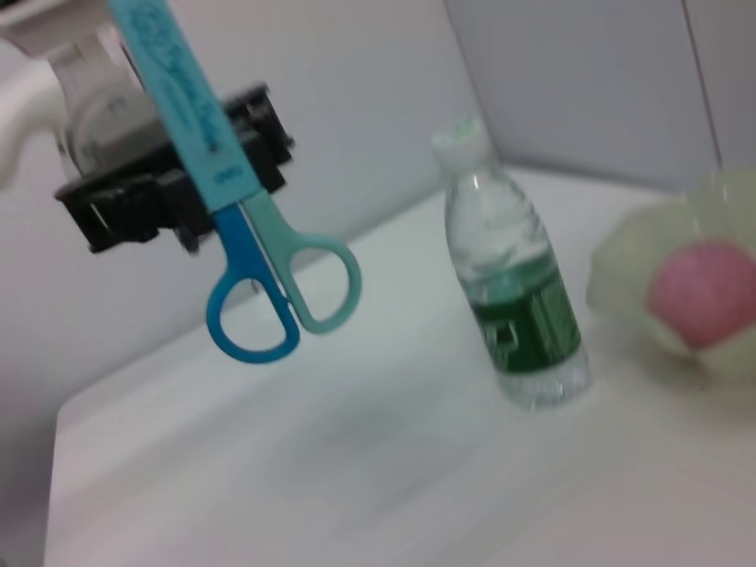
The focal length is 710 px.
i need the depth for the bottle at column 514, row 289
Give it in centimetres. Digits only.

41.7

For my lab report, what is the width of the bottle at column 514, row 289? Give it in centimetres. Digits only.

5.8

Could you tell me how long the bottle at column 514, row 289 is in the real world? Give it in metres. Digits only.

0.182

